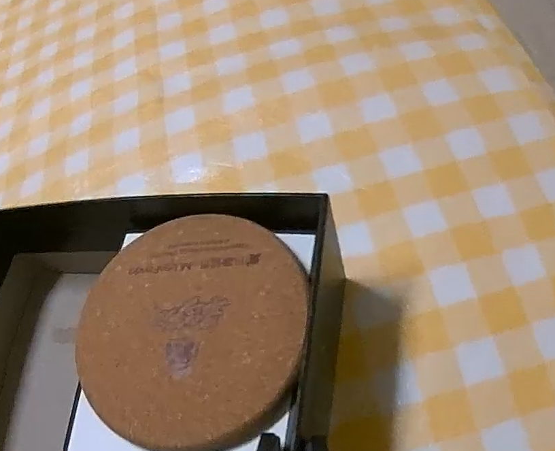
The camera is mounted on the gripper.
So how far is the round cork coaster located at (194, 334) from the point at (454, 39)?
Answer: Around 0.258 m.
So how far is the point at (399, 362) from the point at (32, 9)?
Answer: Around 0.499 m.
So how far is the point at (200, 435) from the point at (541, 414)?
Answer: Around 0.143 m.
